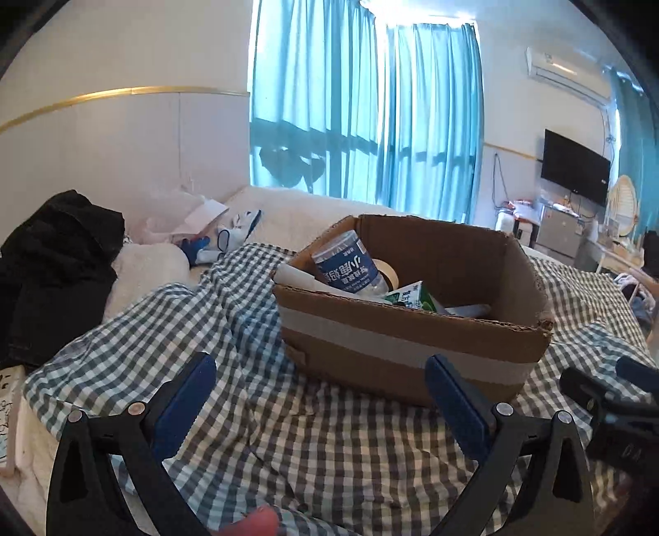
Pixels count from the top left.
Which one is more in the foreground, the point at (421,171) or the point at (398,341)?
point at (398,341)
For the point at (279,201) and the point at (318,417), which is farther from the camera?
point at (279,201)
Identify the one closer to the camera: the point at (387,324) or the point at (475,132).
point at (387,324)
